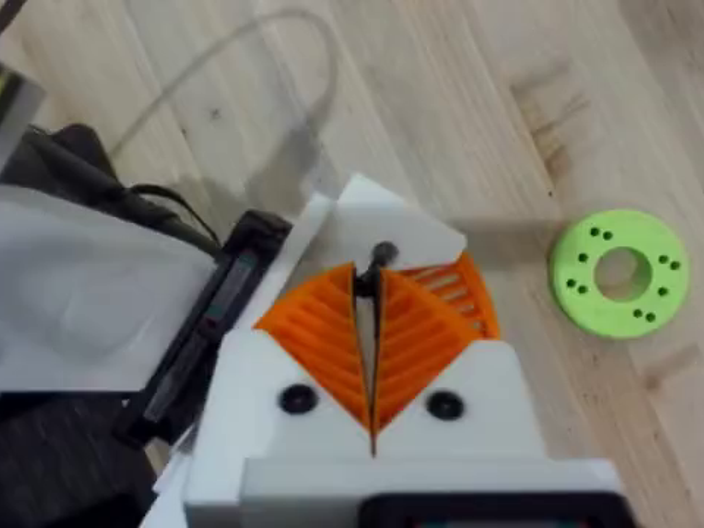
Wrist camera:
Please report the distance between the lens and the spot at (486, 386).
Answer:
13.0 cm
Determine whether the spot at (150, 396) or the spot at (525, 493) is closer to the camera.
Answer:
The spot at (525, 493)
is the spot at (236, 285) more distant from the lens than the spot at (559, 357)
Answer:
No
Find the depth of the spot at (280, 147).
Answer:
39.1 cm
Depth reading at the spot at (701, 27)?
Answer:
36.4 cm
